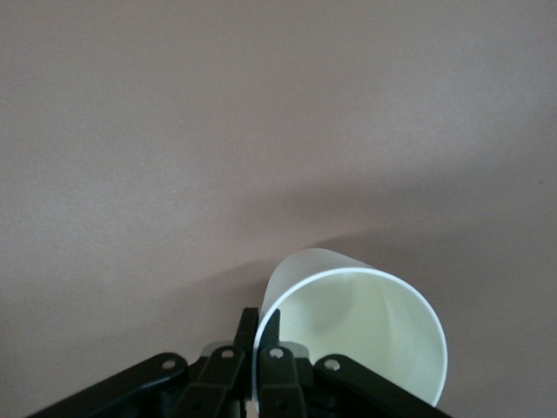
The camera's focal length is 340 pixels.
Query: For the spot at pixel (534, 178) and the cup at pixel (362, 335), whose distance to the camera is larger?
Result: It would be the spot at pixel (534, 178).
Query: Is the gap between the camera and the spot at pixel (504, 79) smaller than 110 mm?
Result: No
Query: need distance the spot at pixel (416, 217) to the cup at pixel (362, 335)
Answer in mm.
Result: I get 110 mm.
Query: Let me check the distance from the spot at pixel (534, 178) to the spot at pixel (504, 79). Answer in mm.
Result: Somewhere around 81 mm.
